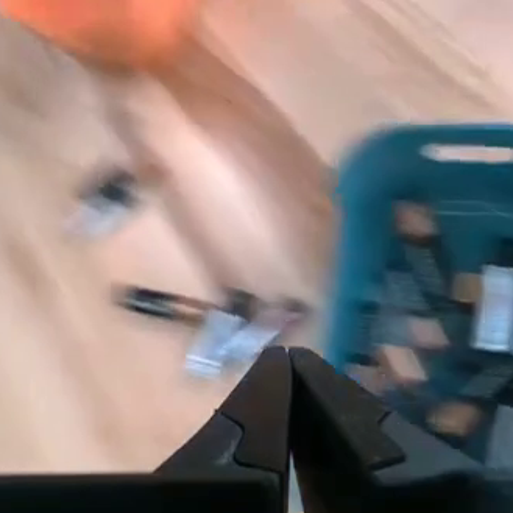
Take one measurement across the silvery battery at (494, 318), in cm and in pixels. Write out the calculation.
Actual size ≈ 3.7 cm
Edge pixels: (490, 349), (502, 268)
Size in pixels = √((502 − 490)² + (349 − 268)²) = 82 px
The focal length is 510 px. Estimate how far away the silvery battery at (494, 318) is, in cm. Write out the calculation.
Depth = focal length × actual size ÷ size in pixels = 510 × 3.7 ÷ 82 = 23.0 cm
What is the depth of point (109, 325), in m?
0.290
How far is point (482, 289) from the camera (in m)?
0.226
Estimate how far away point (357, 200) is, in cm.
23.6
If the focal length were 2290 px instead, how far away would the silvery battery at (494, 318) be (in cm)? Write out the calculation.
Depth = focal length × actual size ÷ size in pixels = 2290 × 3.7 ÷ 82 = 103.3 cm
